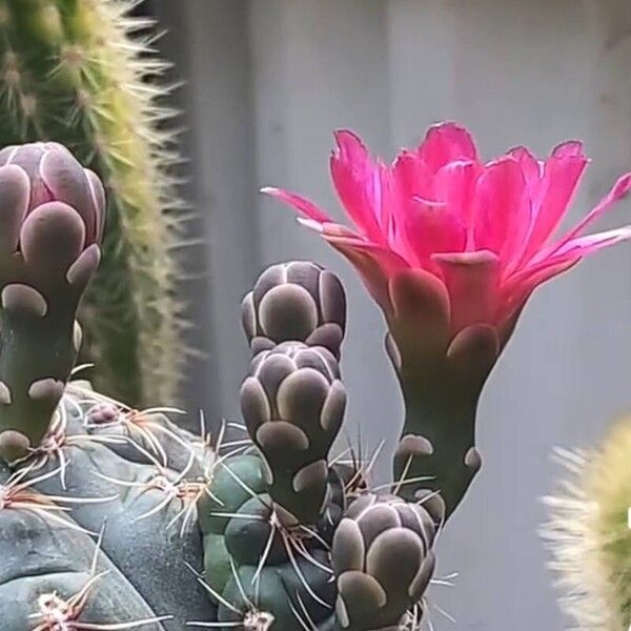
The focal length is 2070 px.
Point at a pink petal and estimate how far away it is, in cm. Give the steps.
Pixel: (555, 192)
Edge pixels: (526, 260), (575, 141)
Size in pixels = √((575 − 526)² + (260 − 141)²) = 129 px
Physical size ≈ 1.6 cm
Distance from the camera = focal length × physical size / size in pixels = 2070 × 1.6 / 129 = 25.7 cm
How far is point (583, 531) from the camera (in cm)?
31.9
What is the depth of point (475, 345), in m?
0.257
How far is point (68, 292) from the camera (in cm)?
25.5
